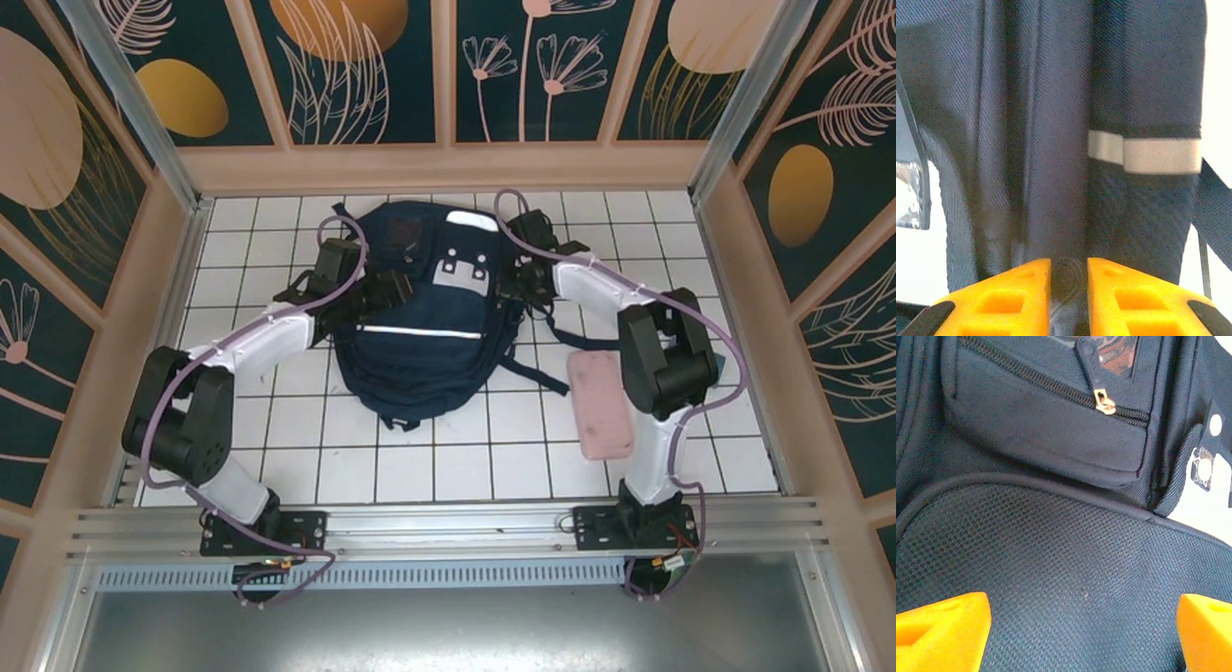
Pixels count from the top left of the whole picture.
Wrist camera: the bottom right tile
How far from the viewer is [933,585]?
0.350 ft

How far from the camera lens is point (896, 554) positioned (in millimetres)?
104

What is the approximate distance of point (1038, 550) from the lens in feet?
0.411

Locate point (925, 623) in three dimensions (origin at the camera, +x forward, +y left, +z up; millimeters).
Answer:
(73, 36, -31)

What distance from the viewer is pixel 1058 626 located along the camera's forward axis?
127 millimetres

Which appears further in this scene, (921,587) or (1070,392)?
(1070,392)

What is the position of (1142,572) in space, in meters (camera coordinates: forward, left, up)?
(0.152, -0.044, -0.038)

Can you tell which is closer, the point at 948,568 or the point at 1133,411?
the point at 948,568

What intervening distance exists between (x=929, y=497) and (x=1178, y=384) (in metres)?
0.165

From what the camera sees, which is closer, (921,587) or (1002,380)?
(921,587)

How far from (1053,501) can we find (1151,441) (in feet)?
0.253

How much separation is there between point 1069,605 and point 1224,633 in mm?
78

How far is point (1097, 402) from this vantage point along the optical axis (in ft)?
0.504

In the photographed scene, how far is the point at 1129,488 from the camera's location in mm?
163

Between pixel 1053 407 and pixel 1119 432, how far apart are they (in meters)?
0.041

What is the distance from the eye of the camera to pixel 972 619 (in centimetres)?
8.3

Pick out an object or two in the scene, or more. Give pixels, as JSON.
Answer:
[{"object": "mesh panel", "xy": [1067, 560]}]

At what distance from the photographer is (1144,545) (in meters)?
0.152
